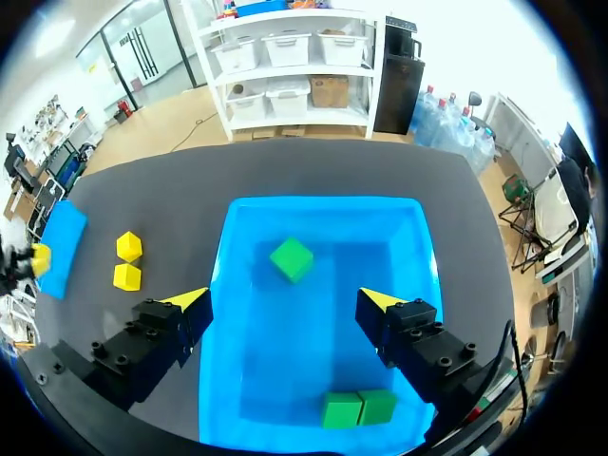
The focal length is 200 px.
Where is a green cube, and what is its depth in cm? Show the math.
Location: (292, 256)
Opposite edges: (281, 270), (305, 247)
Size in pixels = √((305 - 281)² + (270 - 247)²) = 33 px
Real size ≈ 3.1 cm
Distance = focal length × real size / size in pixels = 200 × 3.1 / 33 = 18.8 cm
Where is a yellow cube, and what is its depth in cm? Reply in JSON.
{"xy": [129, 251], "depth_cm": 21.2}
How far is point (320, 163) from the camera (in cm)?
28.1
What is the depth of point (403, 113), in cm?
117.3
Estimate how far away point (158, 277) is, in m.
0.215
